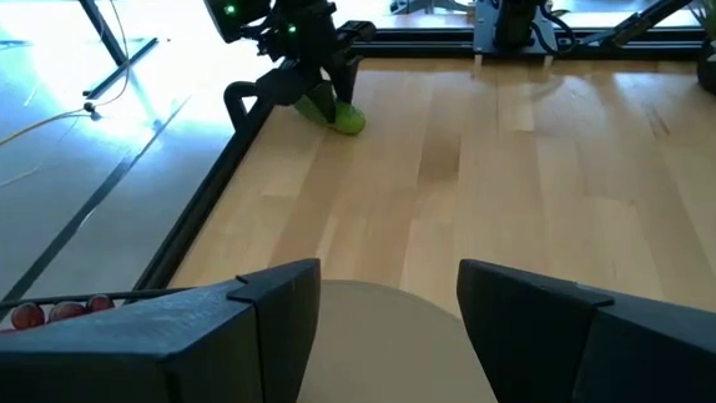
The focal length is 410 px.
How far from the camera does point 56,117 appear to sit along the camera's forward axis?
2451 millimetres

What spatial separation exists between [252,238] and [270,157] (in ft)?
0.47

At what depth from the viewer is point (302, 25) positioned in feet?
1.56

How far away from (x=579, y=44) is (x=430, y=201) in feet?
1.27

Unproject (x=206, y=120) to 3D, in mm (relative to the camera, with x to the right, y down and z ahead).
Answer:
(-857, -457, 2278)

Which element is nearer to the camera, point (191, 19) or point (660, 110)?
point (660, 110)

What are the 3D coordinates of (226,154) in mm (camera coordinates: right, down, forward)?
(-178, -64, 546)

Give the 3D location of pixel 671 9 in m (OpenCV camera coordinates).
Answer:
(0.433, -0.265, 0.560)

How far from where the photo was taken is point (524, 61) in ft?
2.16

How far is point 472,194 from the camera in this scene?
1.544 feet

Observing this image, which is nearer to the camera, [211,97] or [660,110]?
[660,110]

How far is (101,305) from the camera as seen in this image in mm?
257

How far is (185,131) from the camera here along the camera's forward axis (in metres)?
2.22

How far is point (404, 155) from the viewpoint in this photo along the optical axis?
53.0 centimetres

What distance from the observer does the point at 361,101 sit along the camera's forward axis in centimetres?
62.7

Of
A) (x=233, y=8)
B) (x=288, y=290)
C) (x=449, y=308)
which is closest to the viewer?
(x=288, y=290)

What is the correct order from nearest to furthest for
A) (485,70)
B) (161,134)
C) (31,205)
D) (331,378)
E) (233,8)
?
(331,378), (233,8), (485,70), (31,205), (161,134)

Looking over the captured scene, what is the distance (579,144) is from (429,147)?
0.19 m

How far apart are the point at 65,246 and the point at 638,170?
1994mm

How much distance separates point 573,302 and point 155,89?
9.743 feet

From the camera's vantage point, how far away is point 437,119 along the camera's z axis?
57.7 cm

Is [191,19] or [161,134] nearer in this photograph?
[161,134]

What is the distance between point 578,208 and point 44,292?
6.008 feet
